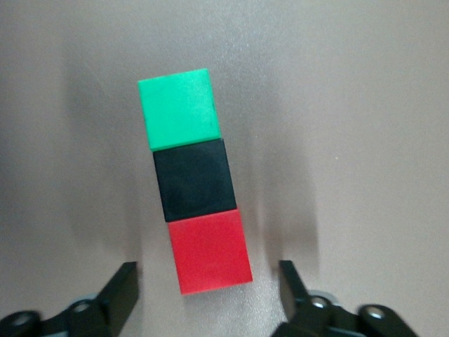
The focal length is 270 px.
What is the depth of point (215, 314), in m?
0.161
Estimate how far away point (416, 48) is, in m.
0.170
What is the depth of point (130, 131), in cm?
16.7
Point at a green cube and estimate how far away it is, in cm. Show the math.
Position in the image: (178, 107)
Endpoints: (172, 75), (186, 144)
Apparent size = √((186 - 172)² + (144 - 75)²) = 70 px
Real size ≈ 3.5 cm
Depth = focal length · real size / apparent size = 270 · 3.5 / 70 = 13.5 cm
